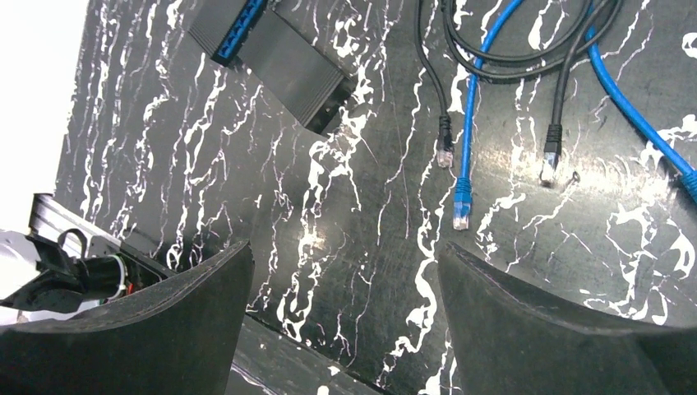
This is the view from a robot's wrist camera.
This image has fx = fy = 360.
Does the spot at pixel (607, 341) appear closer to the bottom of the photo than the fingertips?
Yes.
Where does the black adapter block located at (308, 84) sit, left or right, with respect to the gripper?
Left.
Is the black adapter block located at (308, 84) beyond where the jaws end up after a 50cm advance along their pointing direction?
No.
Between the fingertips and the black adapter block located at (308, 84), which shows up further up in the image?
The black adapter block located at (308, 84).
